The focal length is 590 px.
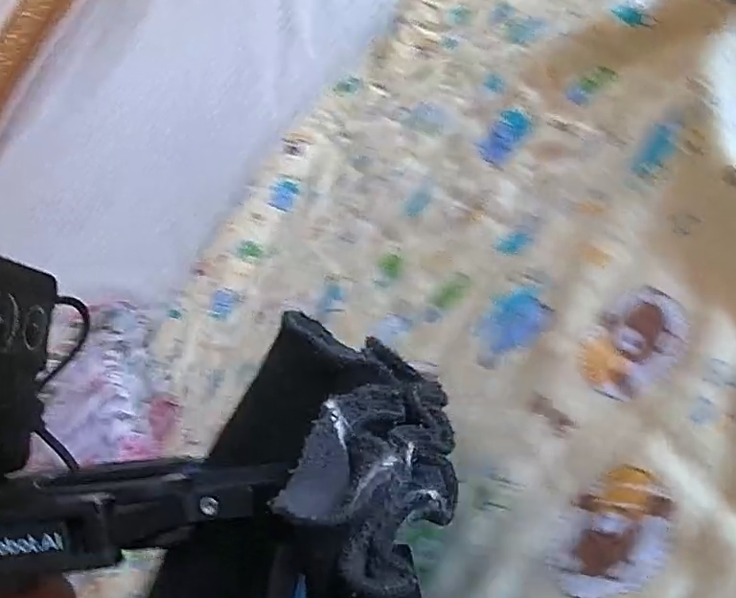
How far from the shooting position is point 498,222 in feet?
0.868

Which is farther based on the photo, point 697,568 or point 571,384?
point 571,384

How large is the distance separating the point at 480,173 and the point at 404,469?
0.226m

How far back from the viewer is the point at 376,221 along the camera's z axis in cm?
39.1

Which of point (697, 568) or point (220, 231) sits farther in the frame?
point (220, 231)

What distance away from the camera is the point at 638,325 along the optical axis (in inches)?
5.95

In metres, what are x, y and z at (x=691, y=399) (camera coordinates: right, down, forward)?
(0.077, 0.020, 0.123)

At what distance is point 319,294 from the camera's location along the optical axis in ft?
1.315

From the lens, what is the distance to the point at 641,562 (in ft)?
0.352

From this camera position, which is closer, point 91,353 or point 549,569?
point 549,569

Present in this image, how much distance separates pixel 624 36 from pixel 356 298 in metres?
0.212

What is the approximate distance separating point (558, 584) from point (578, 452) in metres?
0.035

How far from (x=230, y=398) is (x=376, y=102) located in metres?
0.342

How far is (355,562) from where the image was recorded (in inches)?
3.82

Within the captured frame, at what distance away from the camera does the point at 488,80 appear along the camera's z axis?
1.186 feet

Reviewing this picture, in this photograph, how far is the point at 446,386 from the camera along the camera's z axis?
0.215 meters

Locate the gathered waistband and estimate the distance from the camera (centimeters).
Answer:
[389, 469], 11.0 centimeters

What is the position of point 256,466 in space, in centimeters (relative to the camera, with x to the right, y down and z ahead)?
(-3.3, 4.8, 16.5)
